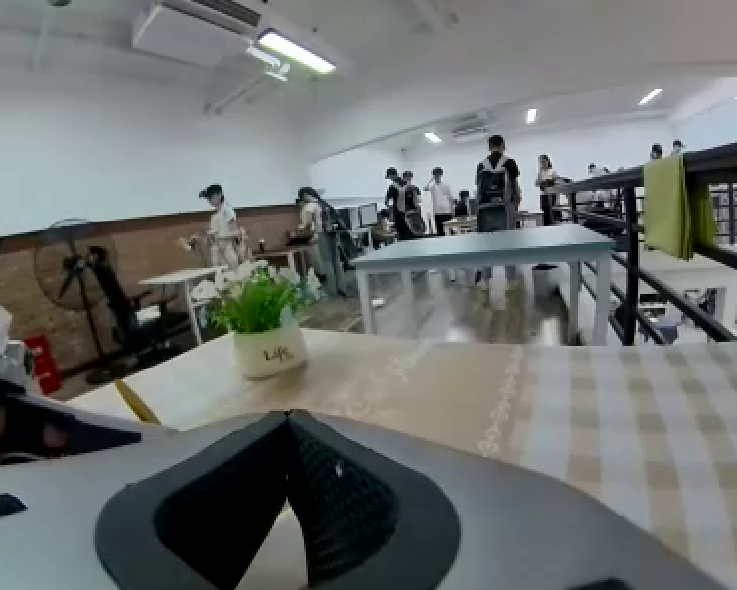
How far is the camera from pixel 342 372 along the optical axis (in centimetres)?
43.9

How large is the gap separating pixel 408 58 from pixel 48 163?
158.16 inches

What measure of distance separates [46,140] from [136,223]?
3.616ft

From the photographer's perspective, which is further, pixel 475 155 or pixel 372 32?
pixel 475 155

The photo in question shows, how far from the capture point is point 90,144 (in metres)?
1.64

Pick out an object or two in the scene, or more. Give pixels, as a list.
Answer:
- spoon (130, 400)

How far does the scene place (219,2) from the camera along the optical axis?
130.9cm

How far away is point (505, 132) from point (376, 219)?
8.444ft

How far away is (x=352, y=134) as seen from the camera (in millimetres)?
3752

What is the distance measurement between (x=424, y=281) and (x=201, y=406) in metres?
3.41

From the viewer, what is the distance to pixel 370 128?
11.990 feet

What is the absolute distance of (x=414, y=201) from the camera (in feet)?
13.95

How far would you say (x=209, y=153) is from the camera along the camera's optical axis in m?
2.75

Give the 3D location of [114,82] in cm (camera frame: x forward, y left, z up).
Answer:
(169.4, 225.3, 201.2)

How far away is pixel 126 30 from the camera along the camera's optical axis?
136.1 centimetres

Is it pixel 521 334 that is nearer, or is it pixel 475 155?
pixel 521 334

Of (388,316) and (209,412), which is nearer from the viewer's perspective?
(209,412)

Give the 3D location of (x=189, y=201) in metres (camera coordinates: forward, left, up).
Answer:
(2.598, 1.815, 0.971)
